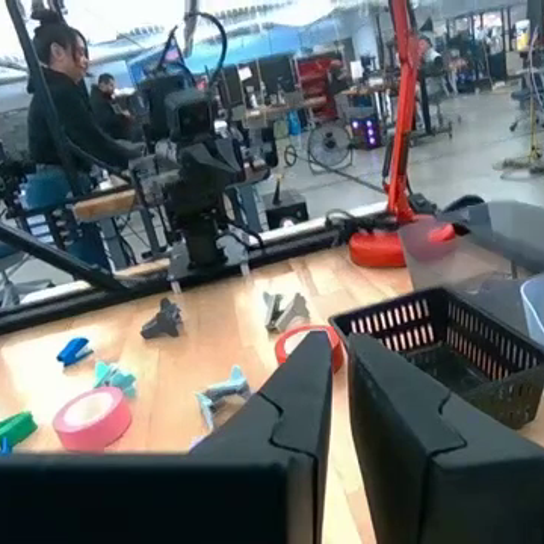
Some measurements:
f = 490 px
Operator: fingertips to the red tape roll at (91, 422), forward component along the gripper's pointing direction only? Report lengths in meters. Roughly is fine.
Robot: Around 0.24 m to go.
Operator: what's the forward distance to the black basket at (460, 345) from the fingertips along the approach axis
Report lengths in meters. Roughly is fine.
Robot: Around 0.28 m to go.
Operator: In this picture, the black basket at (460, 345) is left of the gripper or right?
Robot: right
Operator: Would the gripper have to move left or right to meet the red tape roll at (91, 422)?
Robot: I'd say left.
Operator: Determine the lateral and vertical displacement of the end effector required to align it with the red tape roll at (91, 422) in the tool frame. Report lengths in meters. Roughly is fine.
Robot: You'd move 0.18 m left and 0.21 m down.
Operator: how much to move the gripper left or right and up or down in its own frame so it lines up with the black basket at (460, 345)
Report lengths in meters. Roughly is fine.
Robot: You'd move 0.13 m right and 0.15 m down.
